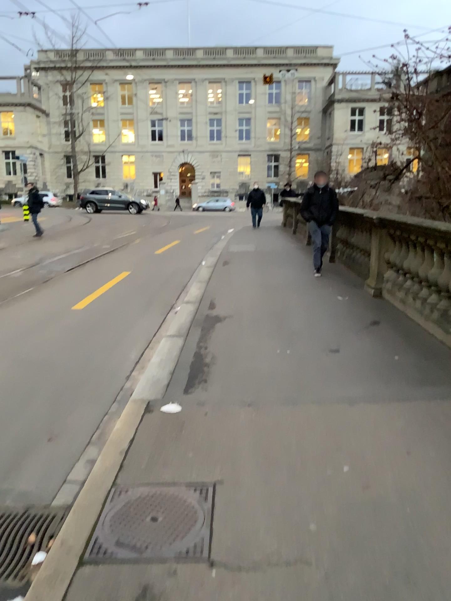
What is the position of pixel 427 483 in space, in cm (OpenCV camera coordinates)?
(102, 95, 250)

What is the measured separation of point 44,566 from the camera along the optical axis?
208 cm

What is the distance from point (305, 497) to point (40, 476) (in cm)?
150

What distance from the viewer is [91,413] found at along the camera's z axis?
11.8 ft

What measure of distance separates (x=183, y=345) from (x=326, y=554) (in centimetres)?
291

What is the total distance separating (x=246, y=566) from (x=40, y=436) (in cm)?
185

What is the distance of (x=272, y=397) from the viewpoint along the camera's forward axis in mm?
3609

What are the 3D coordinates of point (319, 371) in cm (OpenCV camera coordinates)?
(77, 63, 405)

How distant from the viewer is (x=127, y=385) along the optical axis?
4.09m

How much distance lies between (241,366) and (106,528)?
214cm

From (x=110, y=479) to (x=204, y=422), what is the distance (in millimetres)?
802

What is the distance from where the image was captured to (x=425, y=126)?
4.33 meters

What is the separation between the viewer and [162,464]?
8.91 feet

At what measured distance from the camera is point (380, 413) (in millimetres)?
3291

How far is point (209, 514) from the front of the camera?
2.29 metres

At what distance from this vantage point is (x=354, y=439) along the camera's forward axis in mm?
2965

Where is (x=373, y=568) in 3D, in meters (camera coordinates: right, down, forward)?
(0.59, 1.08, 1.95)
